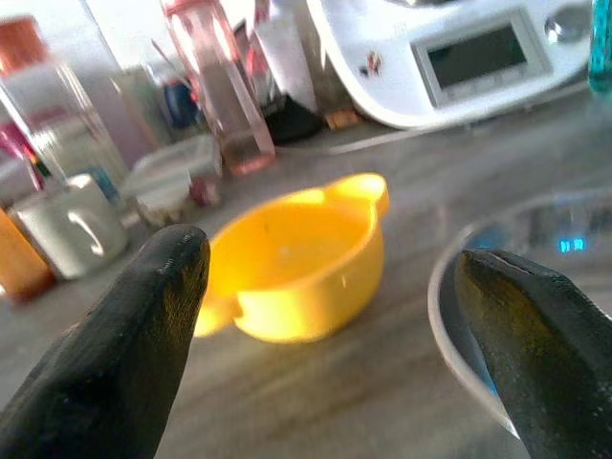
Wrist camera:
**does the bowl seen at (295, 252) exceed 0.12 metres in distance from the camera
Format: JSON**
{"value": true}

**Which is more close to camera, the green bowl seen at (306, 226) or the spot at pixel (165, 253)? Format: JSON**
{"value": null}

